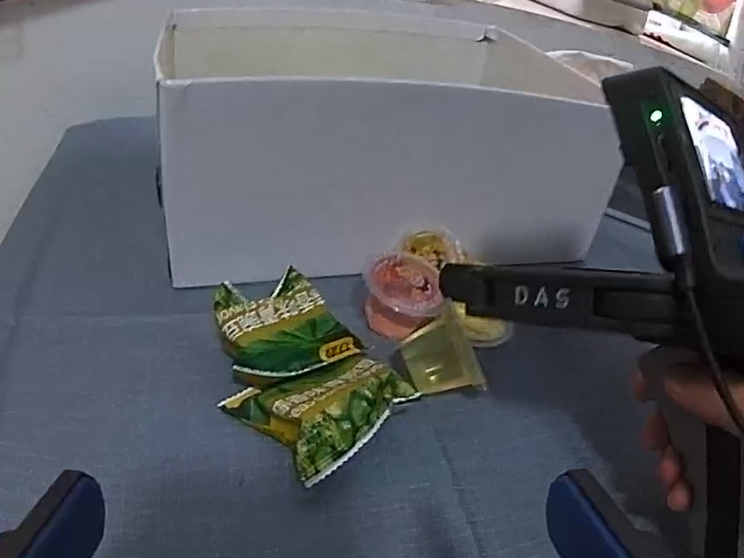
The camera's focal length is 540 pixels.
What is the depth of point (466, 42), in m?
0.431
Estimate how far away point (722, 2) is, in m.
0.570
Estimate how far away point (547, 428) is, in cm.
24.7
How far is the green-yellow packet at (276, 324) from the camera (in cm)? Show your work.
Real size ≈ 5.0 cm
Edges: (223, 341), (326, 309)
Size in the image = √((326 - 223)² + (341 - 309)²) = 108 px
Distance from the camera = focal length × real size / size in the image = 540 × 5.0 / 108 = 25.0 cm
